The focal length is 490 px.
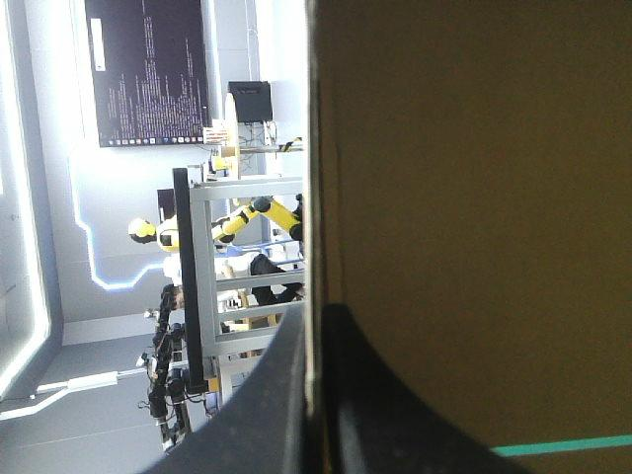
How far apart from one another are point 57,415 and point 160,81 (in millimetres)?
3420

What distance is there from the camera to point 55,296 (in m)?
5.320

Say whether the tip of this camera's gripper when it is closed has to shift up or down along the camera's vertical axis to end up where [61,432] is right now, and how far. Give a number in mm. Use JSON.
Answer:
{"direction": "down", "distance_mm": 1831}

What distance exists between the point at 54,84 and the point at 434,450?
587.5cm

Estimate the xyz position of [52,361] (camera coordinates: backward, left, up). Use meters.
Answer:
(-5.155, 2.706, -1.560)

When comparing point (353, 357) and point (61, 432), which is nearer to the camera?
point (353, 357)

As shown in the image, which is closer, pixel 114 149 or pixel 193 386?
pixel 193 386

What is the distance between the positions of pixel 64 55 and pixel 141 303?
278.3cm

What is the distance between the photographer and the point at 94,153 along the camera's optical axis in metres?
5.267

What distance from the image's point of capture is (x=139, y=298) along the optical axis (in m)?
5.600

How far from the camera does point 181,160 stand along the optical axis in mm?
5518

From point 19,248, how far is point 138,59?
225.9 centimetres

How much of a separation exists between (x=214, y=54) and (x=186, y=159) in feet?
3.973

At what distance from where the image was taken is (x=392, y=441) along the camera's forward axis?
0.211 ft

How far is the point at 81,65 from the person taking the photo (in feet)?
16.830

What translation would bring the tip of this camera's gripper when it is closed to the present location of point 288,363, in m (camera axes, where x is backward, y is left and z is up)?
(0.032, 0.006, 0.004)

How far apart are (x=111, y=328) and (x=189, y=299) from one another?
13.836ft

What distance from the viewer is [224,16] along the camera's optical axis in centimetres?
544.8

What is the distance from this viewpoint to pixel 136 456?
3930mm

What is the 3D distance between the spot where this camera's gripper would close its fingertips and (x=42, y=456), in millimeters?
4798

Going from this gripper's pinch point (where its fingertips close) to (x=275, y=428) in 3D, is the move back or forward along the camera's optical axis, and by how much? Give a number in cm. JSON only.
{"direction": "back", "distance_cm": 5.1}

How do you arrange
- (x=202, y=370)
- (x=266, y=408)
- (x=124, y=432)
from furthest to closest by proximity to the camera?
(x=124, y=432) > (x=202, y=370) > (x=266, y=408)

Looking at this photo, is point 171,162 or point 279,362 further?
point 171,162

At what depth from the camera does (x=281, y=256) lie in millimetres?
4473

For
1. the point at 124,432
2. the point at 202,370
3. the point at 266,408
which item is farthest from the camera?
the point at 124,432

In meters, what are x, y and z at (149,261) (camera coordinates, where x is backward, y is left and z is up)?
(-5.572, 1.846, -0.550)

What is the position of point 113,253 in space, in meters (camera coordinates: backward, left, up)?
(-5.450, 2.207, -0.449)
